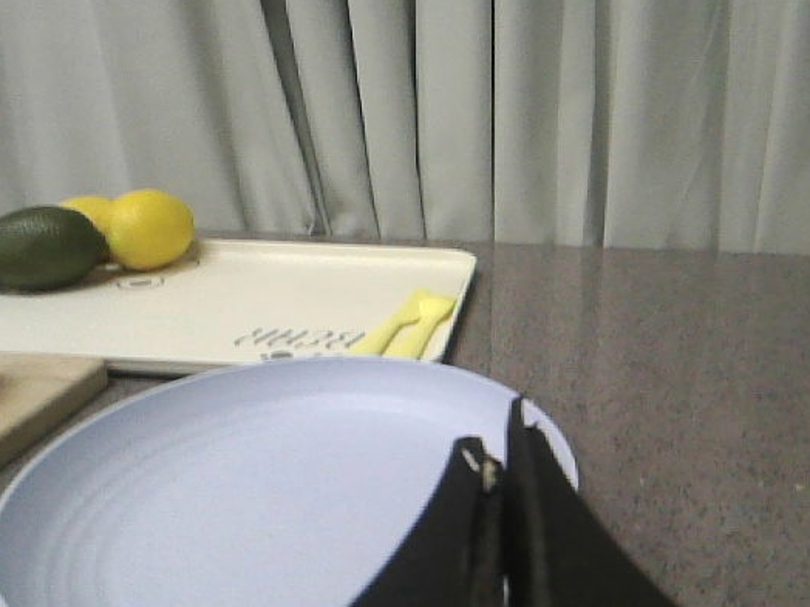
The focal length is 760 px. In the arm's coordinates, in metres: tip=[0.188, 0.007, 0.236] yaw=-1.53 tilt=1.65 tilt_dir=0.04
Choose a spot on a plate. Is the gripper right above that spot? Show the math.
Plate: pixel (198, 529)
Spot straight below the gripper: below the image
Offset right in the image: about -0.128 m
Offset up in the image: about 0.177 m
Image right, in the arm's axes = (cos(yaw), sin(yaw)) = (cos(-1.53), sin(-1.53)) = (0.041, -0.999)
Image up, in the arm's axes = (-sin(yaw), cos(yaw)) = (0.999, 0.041)
Move = offset right * image right + offset up * image up = -0.128 * (0.041, -0.999) + 0.177 * (0.999, 0.041) = (0.172, 0.135) m
Goal = tip + move = (0.188, 0.007) + (0.172, 0.135) = (0.360, 0.142) m
Distance to move = sqrt(0.172^2 + 0.135^2) = 0.219 m
Lined up (within 0.02 m)? 0.219 >= 0.02, so no
